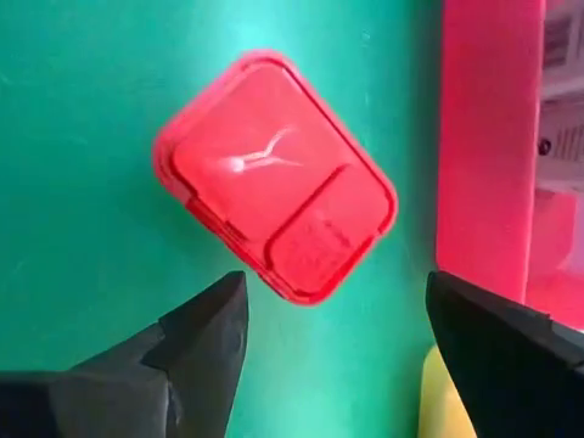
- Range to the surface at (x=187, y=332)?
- Roughly 7.0 cm from the viewpoint.
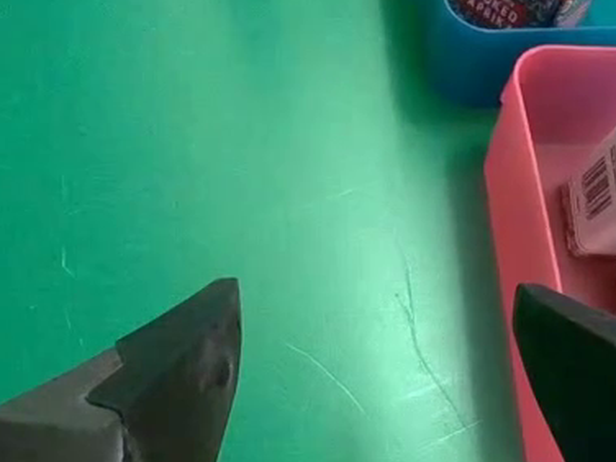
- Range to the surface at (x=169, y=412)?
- Roughly 7.1 cm from the viewpoint.
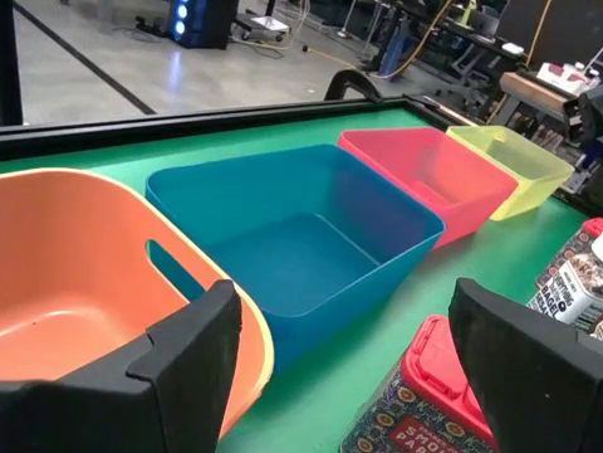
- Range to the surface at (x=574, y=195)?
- Roughly 73.0 cm from the viewpoint.
